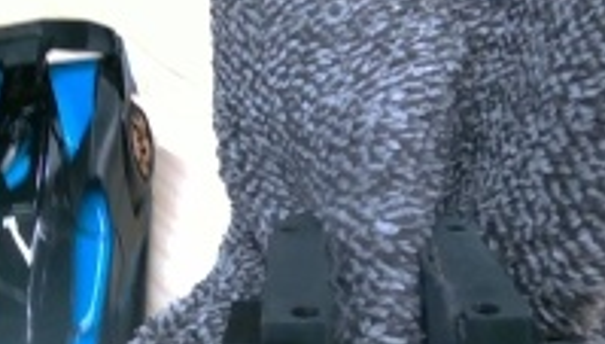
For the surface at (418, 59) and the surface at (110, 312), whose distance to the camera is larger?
surface at (110, 312)
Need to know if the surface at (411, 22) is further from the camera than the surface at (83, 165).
no
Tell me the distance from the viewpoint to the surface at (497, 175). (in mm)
88
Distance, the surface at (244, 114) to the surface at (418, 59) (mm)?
26
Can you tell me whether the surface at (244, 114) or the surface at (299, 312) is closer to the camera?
surface at (299, 312)
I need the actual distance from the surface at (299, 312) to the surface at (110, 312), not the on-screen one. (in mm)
95
